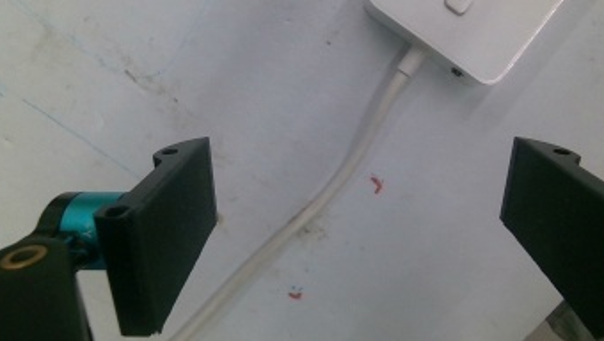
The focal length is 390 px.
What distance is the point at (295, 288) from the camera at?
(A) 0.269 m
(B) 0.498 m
(A)
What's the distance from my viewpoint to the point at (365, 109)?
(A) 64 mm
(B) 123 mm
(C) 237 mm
(C)
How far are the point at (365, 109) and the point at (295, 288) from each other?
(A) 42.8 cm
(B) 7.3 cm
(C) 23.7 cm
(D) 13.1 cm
(D)
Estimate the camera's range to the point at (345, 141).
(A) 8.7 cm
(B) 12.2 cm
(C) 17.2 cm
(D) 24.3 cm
(D)
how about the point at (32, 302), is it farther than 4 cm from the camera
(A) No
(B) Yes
(B)
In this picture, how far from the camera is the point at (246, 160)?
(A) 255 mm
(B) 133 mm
(A)
